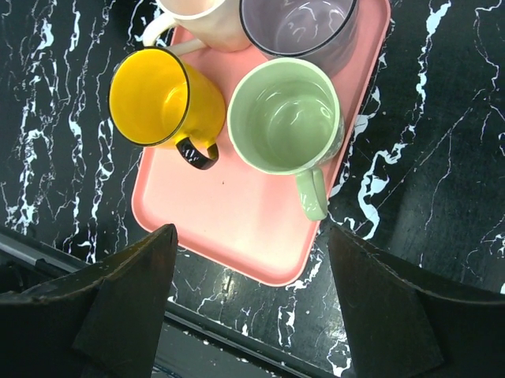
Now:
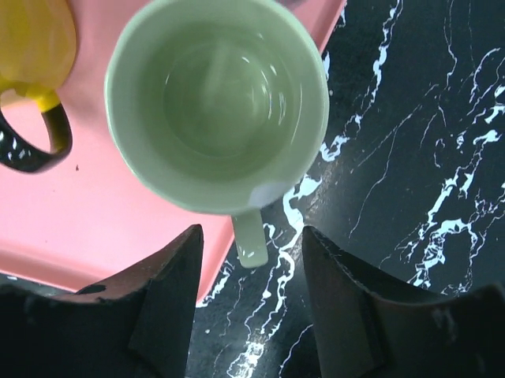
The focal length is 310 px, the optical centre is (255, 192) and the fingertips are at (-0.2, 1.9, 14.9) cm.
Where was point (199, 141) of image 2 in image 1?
[289, 155]
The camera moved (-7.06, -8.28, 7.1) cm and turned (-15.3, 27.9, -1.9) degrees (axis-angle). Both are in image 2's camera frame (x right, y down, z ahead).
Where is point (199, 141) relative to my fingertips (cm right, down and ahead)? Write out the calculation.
Match in image 1: (289, 155)
Lens distortion: small
Corrected for the turn = (289, 155) rotated by (15.3, -27.9, 1.9) degrees = (131, 57)
Disparity in y = 57 - 141 = -84 px
Pixels from centre = 57 - 192 = -135 px
Depth = (focal length × move down - pixels from centre × move ahead) / disparity = (310 × (-8.28) - (-135) × 7.1) / (-84) = (-2566.8 - (-958.5)) / (-84) = -1608.3 / (-84) = 19.1 cm
Right of the camera = (x - centre x) × depth / focal length = (199 - 255) × 19.1 / 310 = -3.5 cm
Down from the camera = (y - centre y) × depth / focal length = (141 - 192) × 19.1 / 310 = -3.1 cm
From the fingertips = (right, down, depth) - fingertips = (-3.5, -3.1, 19.1) - (-0.2, 1.9, 14.9) = (-3.3, -5.0, 4.2) cm
Between the fingers? no
